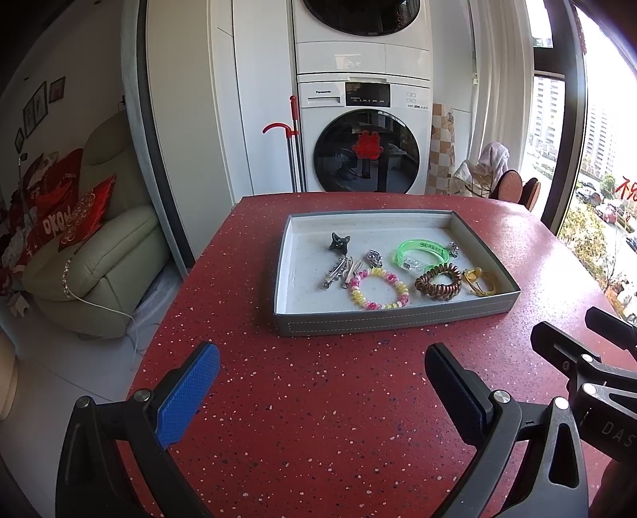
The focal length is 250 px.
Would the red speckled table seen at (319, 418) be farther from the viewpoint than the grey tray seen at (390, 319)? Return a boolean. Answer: false
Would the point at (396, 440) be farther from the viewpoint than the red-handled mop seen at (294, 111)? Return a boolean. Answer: false
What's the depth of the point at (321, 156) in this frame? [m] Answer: 1.024
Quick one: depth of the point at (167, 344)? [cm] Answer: 24.6
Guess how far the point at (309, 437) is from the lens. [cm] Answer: 17.0
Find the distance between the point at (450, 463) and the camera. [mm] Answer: 135
